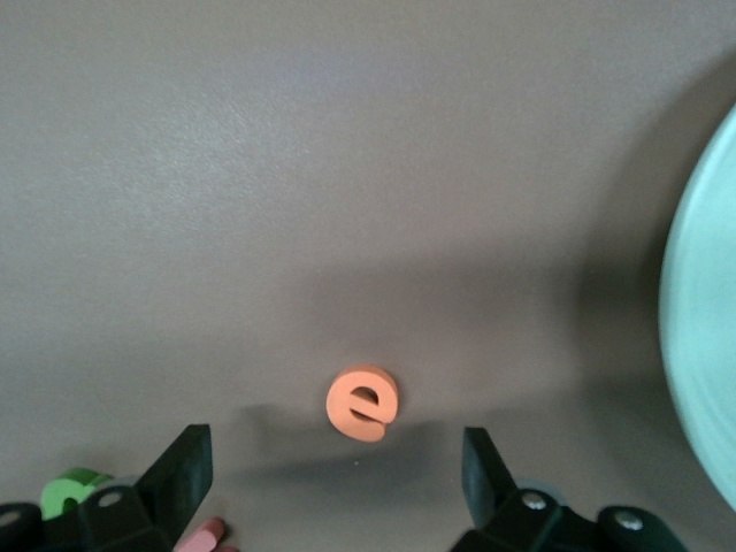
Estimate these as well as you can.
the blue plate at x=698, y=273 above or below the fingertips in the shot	above
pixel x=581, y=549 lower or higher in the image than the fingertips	lower
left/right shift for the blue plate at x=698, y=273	right by 11.3 cm
